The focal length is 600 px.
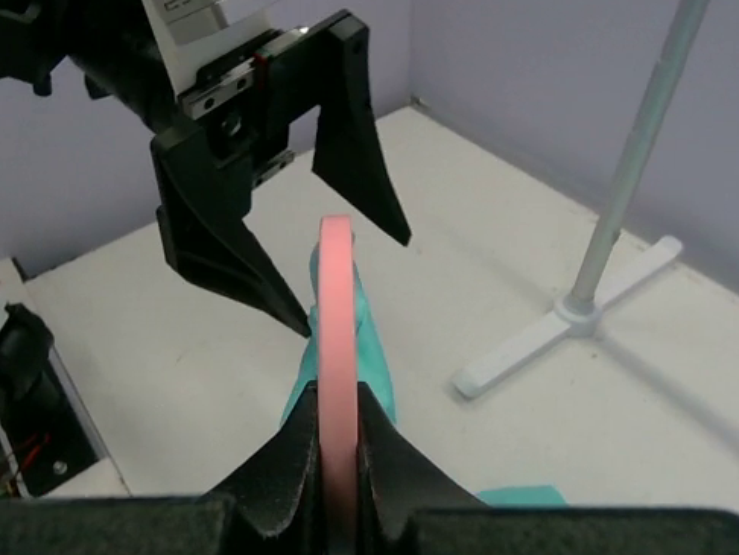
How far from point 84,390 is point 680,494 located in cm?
64.2

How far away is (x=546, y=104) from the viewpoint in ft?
2.973

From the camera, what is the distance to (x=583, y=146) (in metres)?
0.888

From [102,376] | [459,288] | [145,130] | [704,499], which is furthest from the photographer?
[145,130]

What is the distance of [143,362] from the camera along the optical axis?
2.296 feet

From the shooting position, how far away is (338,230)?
0.126m

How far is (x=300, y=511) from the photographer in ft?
0.240

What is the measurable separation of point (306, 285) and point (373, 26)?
499 mm

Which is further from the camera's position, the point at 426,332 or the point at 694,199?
the point at 694,199

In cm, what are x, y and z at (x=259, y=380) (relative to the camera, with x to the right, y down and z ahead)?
(-12.7, 11.8, 67.6)

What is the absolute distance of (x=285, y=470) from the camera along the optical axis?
0.088 metres

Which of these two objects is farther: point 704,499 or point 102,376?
point 102,376

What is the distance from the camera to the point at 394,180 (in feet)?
3.125

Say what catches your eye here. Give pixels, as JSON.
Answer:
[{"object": "little shirt", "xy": [370, 350]}]

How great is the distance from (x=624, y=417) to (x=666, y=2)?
1.553 ft

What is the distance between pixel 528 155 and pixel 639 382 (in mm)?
437

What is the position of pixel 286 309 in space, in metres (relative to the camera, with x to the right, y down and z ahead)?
(-0.043, 0.016, 0.304)

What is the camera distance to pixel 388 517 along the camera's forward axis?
0.069m
